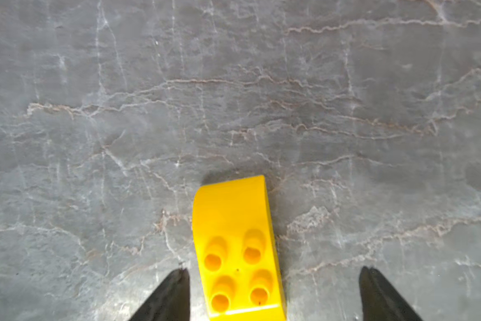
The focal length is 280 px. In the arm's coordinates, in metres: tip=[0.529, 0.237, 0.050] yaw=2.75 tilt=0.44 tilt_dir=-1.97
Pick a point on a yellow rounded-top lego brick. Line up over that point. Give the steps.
Yellow rounded-top lego brick: pixel (236, 251)
Where the gripper would land: (277, 257)
Gap right in the picture ≈ -0.017 m
Gap up in the picture ≈ 0.002 m
Picture right, in the arm's axes = (cos(yaw), sin(yaw)) = (cos(2.75), sin(2.75)) = (-0.924, 0.382)
Picture up, in the arm's axes = (-sin(yaw), cos(yaw)) = (-0.382, -0.924)
Move = gap right · picture right + gap up · picture up = -0.017 · (-0.924, 0.382) + 0.002 · (-0.382, -0.924) = (0.015, -0.008) m
New position = tip + move = (0.529, 0.237) + (0.015, -0.008) = (0.544, 0.229) m
Length of the move = √(0.015² + (-0.008)²) = 0.017 m
Lined up before the move (within 0.02 m)? 0.017 < 0.02, so yes
